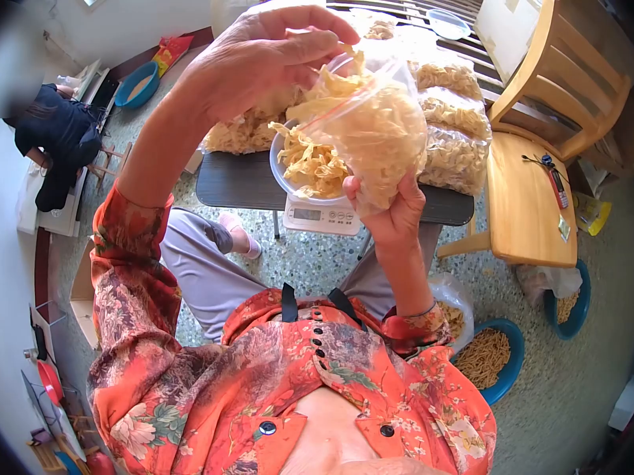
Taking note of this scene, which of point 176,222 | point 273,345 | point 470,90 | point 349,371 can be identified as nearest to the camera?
point 349,371

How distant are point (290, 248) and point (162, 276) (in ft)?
2.35

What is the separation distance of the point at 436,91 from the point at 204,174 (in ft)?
1.62

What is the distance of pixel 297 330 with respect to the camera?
33.1 centimetres

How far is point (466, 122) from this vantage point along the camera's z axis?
331 millimetres

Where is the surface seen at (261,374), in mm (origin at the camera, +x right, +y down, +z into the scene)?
(-59, 146, 225)

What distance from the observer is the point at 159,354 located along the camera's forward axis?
0.16m

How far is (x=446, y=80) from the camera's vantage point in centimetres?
33.5

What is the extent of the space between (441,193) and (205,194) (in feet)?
1.60

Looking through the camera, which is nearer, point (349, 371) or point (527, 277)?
point (349, 371)

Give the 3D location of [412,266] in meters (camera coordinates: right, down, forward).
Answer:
(0.125, 0.039, 0.302)

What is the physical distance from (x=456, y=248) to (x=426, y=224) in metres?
0.42

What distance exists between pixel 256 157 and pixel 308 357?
1.290 ft

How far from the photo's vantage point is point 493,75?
57.3 cm

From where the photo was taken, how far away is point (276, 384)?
8.07 inches

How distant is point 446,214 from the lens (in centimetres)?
44.1

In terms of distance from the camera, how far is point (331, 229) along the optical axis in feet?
1.41

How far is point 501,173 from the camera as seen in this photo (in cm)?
52.0

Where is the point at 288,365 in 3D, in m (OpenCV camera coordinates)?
(-0.032, 0.143, 0.245)

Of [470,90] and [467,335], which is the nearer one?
[470,90]

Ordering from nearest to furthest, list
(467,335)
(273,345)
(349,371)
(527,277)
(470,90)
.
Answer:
(349,371) < (273,345) < (470,90) < (467,335) < (527,277)

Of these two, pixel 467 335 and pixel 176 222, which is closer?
pixel 176 222

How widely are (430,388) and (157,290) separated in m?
0.35
